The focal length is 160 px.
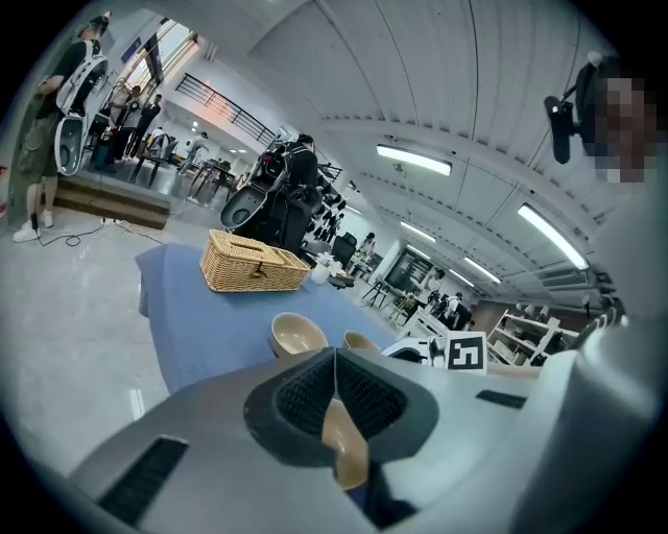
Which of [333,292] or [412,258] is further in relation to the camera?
[412,258]

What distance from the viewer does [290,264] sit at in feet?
1.623

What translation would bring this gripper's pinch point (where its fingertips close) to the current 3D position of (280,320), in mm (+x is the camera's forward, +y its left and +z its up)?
(185, 111, -50)

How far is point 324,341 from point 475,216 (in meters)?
3.700

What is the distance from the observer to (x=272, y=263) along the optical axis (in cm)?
38.5

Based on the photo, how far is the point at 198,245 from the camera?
1.674 metres

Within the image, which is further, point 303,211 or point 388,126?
point 388,126

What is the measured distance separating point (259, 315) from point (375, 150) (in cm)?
340.2

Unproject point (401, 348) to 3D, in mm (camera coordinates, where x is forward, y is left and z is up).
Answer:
(263, -129, -151)

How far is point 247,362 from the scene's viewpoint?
0.214 metres

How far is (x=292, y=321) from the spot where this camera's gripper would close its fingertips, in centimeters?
23.8

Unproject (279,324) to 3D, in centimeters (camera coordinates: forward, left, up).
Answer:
(29.1, 10.4, -11.1)

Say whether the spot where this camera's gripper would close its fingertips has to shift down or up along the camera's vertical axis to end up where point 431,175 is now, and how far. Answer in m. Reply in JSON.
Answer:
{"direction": "up", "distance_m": 1.703}

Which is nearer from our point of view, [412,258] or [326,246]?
[326,246]

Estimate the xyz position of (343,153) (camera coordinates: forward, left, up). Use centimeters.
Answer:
(322.2, -27.4, 271.0)

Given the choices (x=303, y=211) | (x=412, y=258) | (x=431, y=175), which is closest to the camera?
(x=303, y=211)

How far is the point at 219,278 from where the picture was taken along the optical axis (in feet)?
0.969

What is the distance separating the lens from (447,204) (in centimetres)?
277.4

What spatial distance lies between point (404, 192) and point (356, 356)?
417.5 cm

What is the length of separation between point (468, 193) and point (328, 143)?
295.0 centimetres

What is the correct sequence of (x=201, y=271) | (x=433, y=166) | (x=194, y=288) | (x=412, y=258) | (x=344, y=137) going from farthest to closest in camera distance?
1. (x=412, y=258)
2. (x=344, y=137)
3. (x=433, y=166)
4. (x=201, y=271)
5. (x=194, y=288)

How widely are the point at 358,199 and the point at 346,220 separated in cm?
71.8

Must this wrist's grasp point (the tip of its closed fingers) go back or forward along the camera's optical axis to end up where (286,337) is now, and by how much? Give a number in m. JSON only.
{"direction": "forward", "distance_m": 0.190}

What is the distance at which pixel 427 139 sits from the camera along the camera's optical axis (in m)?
1.538

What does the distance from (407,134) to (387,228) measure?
9.635 feet

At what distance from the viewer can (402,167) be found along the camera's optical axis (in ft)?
7.409

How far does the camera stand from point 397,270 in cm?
433.4
